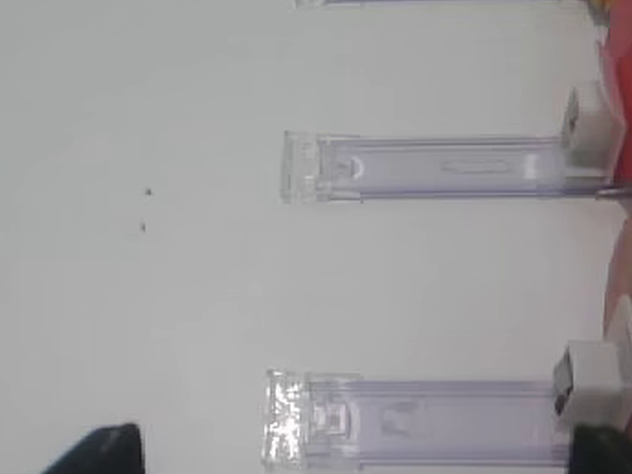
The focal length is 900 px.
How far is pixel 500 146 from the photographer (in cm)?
41.7

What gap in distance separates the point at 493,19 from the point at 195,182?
0.181m

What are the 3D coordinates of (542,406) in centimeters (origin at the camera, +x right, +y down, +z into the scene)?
(8.6, 6.4, 33.7)

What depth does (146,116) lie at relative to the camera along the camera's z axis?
17.55 inches

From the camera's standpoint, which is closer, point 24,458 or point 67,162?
point 24,458

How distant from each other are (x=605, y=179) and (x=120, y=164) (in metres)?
0.223

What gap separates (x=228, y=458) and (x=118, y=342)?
0.071 m

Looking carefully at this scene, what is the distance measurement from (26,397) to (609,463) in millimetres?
297

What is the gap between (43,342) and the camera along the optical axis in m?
0.371

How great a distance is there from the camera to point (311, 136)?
1.410 ft

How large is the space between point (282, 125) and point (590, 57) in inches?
6.21

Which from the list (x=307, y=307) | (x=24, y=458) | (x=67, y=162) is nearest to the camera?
(x=24, y=458)

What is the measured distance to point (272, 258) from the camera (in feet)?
1.276

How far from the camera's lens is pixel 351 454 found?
13.08 inches

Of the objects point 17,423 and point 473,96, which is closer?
point 17,423

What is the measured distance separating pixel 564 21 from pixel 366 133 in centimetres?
12.6

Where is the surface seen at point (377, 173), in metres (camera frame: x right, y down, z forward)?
(0.028, -0.029, 0.414)

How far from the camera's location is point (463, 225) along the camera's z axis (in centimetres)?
39.3

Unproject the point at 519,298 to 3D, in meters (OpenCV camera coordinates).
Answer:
(0.084, 0.025, 0.368)

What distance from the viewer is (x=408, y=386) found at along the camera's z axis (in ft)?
1.137

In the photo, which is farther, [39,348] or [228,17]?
[228,17]

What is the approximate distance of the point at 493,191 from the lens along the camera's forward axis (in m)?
0.402

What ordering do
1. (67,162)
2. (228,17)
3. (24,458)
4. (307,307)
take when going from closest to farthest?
(24,458)
(307,307)
(67,162)
(228,17)
